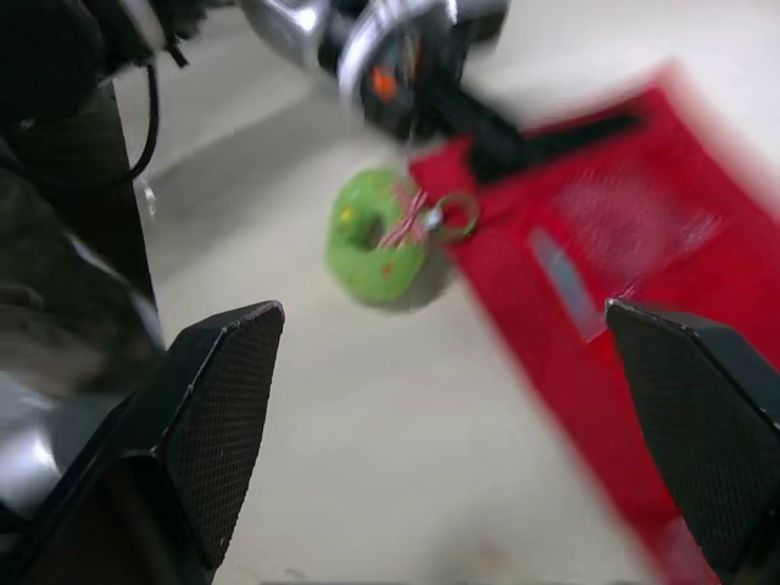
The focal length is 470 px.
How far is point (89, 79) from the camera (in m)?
0.236
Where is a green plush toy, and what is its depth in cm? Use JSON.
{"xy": [374, 267], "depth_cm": 24.9}
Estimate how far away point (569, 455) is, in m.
0.198
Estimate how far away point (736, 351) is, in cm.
6.9
